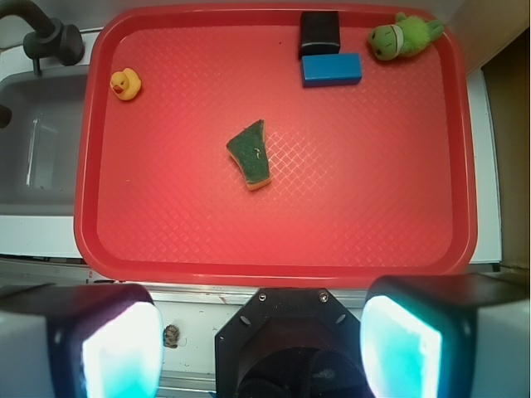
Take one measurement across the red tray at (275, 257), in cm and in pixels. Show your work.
Actual size ~ 41.0 cm
Edge pixels: (80, 146), (471, 146)
Size in the image = 471 - 80 = 391 px
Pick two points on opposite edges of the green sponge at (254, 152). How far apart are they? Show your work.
Actual size ~ 5.4 cm
Edge pixels: (243, 131), (270, 181)
Size in the image = sqrt((270 - 243)**2 + (181 - 131)**2) = 57 px
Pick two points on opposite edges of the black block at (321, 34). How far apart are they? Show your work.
Actual size ~ 4.0 cm
Edge pixels: (300, 34), (339, 34)
Size in the image = 339 - 300 = 39 px
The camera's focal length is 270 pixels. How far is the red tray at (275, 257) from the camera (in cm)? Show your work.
Depth = focal length * actual size / size in the image = 270 * 41.0 / 391 = 28.3 cm
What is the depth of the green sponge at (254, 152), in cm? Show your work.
Depth = focal length * actual size / size in the image = 270 * 5.4 / 57 = 25.6 cm
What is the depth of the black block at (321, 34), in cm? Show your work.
Depth = focal length * actual size / size in the image = 270 * 4.0 / 39 = 27.7 cm
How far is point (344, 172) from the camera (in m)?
0.282
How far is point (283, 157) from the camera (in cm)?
28.6
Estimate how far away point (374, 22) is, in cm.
28.6
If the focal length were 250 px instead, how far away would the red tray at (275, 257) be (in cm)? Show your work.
Depth = focal length * actual size / size in the image = 250 * 41.0 / 391 = 26.2 cm
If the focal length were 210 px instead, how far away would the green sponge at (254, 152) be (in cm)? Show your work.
Depth = focal length * actual size / size in the image = 210 * 5.4 / 57 = 19.9 cm
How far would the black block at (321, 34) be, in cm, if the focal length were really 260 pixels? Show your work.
Depth = focal length * actual size / size in the image = 260 * 4.0 / 39 = 26.7 cm
